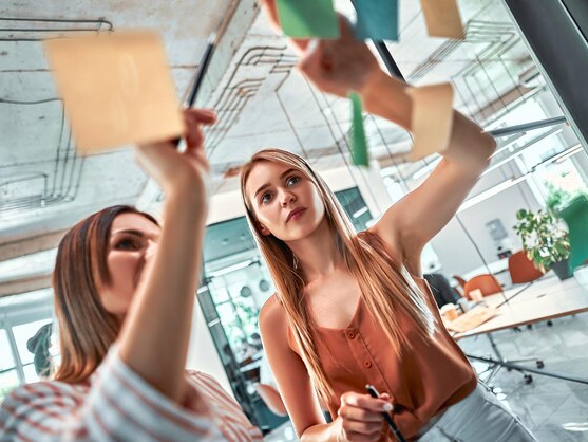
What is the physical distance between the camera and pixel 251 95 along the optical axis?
4.12 metres

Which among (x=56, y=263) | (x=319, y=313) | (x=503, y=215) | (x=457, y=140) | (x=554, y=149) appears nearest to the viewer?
(x=56, y=263)

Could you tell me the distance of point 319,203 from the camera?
0.79 m

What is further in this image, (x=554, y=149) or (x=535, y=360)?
(x=554, y=149)

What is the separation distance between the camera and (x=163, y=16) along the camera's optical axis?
9.26ft

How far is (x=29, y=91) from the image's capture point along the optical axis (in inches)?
115

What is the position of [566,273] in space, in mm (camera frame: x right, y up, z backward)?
(1986, -381, -3069)

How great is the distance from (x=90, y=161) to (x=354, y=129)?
395cm

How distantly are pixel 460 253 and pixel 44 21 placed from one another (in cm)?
1155

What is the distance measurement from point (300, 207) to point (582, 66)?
57 cm

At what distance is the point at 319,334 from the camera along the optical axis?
76cm

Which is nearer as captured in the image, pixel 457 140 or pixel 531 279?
pixel 457 140

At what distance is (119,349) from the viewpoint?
318 mm

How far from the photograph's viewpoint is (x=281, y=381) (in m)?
0.81

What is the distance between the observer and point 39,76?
284cm

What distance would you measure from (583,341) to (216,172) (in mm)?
4688

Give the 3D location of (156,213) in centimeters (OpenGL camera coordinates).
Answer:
(-16, 1, -48)

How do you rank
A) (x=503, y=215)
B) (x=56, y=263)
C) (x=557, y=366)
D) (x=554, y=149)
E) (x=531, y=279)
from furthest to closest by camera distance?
(x=503, y=215)
(x=554, y=149)
(x=531, y=279)
(x=557, y=366)
(x=56, y=263)

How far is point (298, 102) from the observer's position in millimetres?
4912

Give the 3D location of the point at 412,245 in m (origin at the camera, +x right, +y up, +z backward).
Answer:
(0.23, -0.05, -0.81)

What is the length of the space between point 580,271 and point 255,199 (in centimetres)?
300

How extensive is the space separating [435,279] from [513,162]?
764 cm
